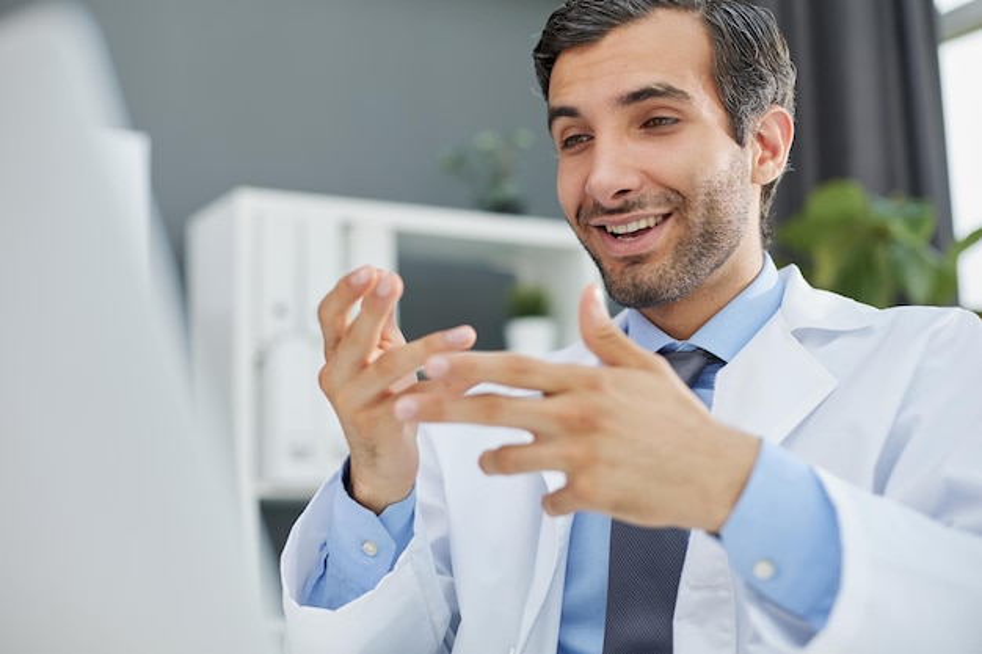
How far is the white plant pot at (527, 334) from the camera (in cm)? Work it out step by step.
Edges: (504, 336), (557, 336)
Physical span ≈ 15.3 cm
Span in the image = 557 - 504 = 53 px
Focal length ≈ 1240 px
Distance from the camera = focal length × physical span / span in the image = 1240 × 15.3 / 53 = 358.0 cm
